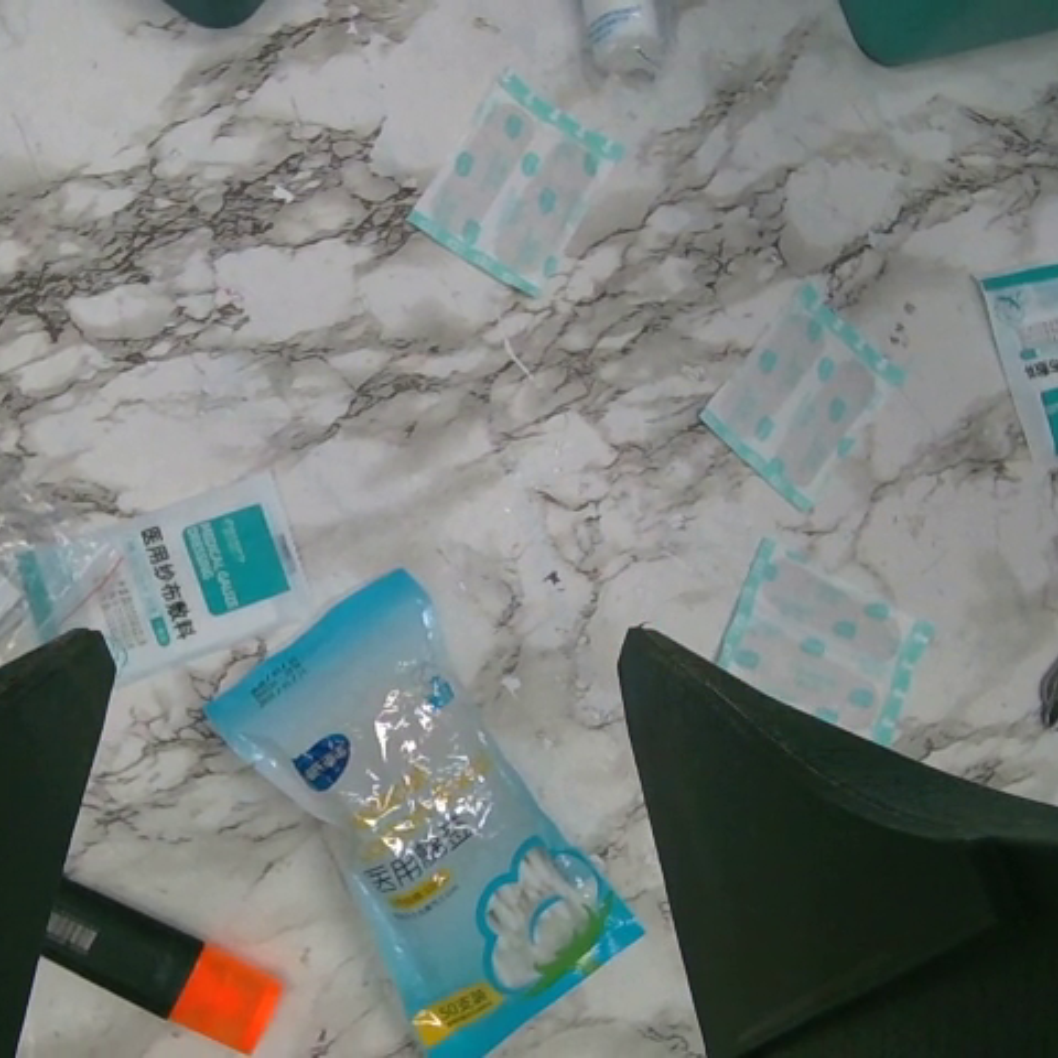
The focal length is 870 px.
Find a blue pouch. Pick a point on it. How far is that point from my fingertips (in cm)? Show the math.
Where the fingertips would meet: pixel (365, 649), depth ≈ 14.9 cm
Blue pouch: pixel (430, 849), depth ≈ 30.5 cm
Forward = object depth - fingertip depth = 30.5 - 14.9 = 15.6 cm
Right of the fingertips ≈ 1.6 cm
Down from the fingertips ≈ 9.1 cm
Straight-line distance = √(forward² + right² + down²) = √(15.6² + 1.6² + 9.1²) = 18.1 cm
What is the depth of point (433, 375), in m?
0.36
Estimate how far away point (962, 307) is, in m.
0.41
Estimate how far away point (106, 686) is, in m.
0.15
